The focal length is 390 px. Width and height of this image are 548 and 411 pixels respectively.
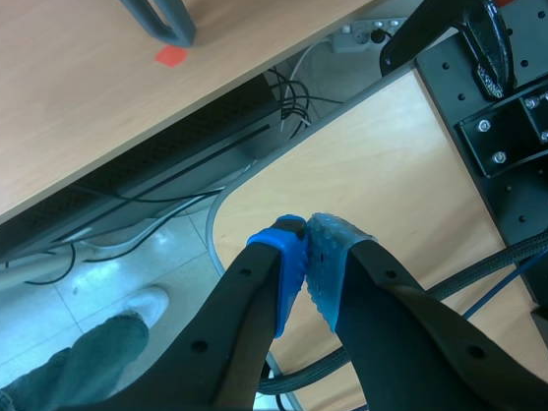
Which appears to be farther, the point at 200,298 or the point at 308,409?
the point at 200,298

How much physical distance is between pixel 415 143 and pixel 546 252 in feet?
0.49

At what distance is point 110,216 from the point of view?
0.65 meters

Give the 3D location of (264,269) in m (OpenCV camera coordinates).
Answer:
(-0.002, 0.016, 0.095)

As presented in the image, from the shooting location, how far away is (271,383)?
13.66 inches

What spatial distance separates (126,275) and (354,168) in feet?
2.89

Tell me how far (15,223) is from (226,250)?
0.35 meters

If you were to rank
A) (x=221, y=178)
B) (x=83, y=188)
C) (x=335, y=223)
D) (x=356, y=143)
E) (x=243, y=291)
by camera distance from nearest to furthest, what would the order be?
(x=243, y=291)
(x=335, y=223)
(x=356, y=143)
(x=83, y=188)
(x=221, y=178)

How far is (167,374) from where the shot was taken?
0.06 metres

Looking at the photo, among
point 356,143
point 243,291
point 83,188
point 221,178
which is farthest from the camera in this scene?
point 221,178

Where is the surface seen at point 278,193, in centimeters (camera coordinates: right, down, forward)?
(0.4, -1.1, 34.8)

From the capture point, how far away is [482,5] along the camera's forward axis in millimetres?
301

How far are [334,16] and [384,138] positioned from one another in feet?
0.40

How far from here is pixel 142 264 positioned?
105.2cm

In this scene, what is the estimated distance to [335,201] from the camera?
0.35 meters

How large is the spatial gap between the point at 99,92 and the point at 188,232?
0.71 m

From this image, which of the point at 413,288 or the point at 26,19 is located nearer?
the point at 413,288

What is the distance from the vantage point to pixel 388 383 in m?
0.09

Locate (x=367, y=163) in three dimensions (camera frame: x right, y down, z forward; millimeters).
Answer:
(83, -37, 346)

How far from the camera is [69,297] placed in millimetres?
1054

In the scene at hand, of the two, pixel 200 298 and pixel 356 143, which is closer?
pixel 356 143

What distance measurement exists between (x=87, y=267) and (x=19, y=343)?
0.30m

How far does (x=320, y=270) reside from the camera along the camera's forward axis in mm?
125
